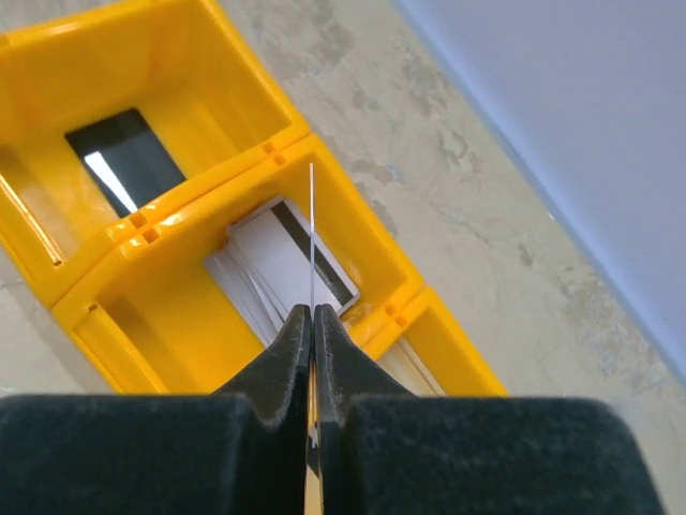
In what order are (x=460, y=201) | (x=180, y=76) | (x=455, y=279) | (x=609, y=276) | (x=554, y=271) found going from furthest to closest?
1. (x=609, y=276)
2. (x=554, y=271)
3. (x=460, y=201)
4. (x=455, y=279)
5. (x=180, y=76)

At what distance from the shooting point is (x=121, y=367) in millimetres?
239

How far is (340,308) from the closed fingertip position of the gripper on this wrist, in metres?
0.179

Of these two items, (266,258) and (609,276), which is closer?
(266,258)

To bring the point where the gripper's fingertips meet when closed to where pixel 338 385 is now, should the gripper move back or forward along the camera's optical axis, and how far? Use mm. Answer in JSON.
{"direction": "back", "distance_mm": 67}

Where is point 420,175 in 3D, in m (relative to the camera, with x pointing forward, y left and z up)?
(0.432, -0.070, 0.075)

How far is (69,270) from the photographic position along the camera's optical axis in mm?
226

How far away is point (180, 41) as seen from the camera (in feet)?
0.984

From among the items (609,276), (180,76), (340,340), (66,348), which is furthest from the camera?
(609,276)

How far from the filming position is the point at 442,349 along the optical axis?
311 mm

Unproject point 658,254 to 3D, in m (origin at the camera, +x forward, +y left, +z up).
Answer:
(0.490, -0.322, 0.003)

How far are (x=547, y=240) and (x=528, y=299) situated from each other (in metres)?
0.075

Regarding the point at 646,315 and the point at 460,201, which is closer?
the point at 460,201

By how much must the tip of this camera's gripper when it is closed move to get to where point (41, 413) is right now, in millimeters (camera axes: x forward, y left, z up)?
(-117, 12, 7)

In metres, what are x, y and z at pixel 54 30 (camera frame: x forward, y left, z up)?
(0.236, 0.152, 0.119)

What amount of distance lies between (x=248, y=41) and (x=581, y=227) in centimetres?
39.1

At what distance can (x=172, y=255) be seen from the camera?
0.277 m

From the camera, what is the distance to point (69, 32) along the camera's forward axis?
0.240 meters

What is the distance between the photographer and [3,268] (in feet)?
0.854

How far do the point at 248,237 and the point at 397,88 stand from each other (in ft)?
0.768

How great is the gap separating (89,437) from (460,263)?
1.347 feet

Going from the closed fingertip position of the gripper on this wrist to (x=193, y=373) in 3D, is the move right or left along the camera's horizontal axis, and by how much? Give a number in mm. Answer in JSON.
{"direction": "left", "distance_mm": 85}

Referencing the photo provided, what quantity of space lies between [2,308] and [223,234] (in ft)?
0.445

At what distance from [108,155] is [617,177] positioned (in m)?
0.461

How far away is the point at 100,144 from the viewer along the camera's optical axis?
11.93 inches

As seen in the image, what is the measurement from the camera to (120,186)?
30.1cm

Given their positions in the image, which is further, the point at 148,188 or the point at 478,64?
the point at 478,64
